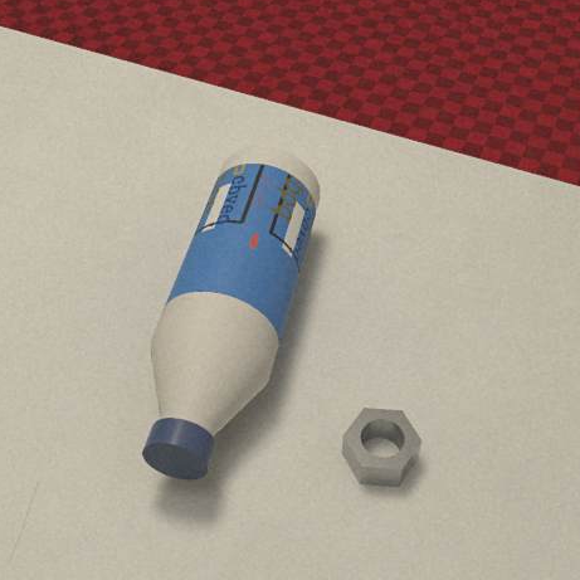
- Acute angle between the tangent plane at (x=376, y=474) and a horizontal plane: 90°
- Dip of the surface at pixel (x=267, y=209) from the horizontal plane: 20°
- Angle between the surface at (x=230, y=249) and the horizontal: 1°
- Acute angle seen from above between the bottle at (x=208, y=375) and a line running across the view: 78°
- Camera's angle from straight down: 41°
